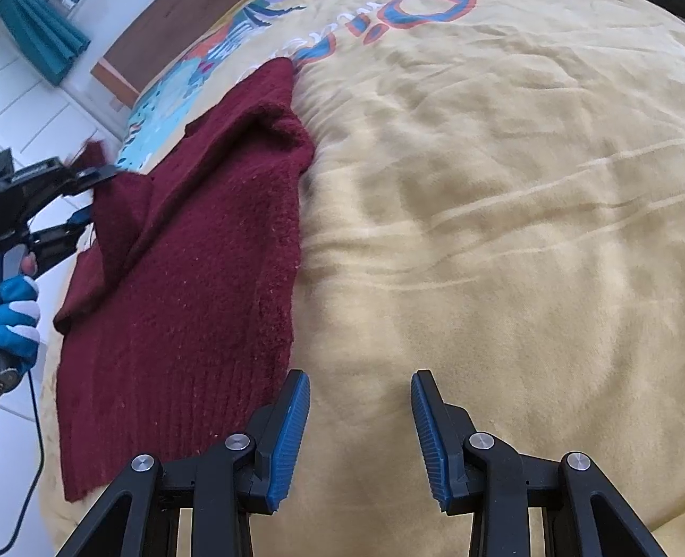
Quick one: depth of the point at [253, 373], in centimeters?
approximately 14.7 cm

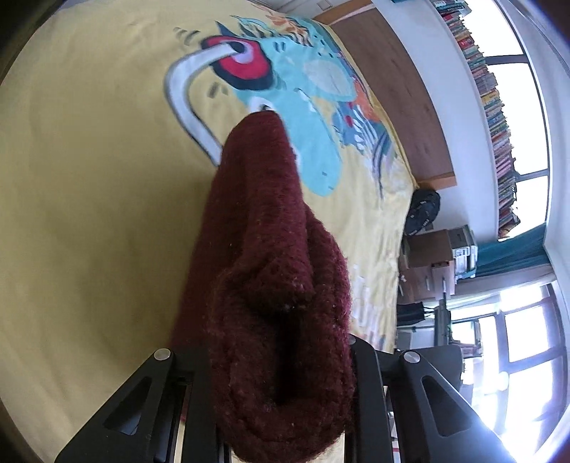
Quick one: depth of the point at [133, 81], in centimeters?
approximately 18.9 cm

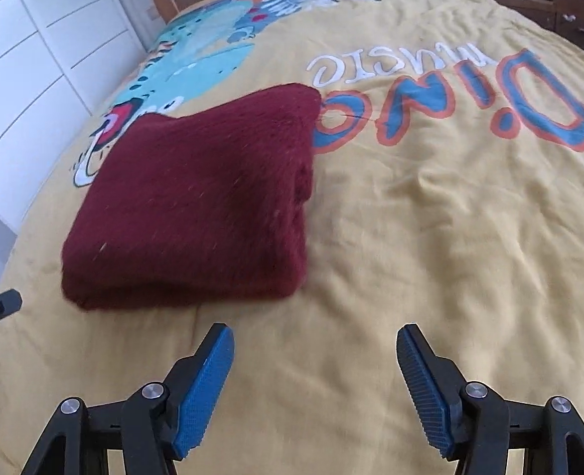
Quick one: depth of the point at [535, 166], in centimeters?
approximately 19.1 cm

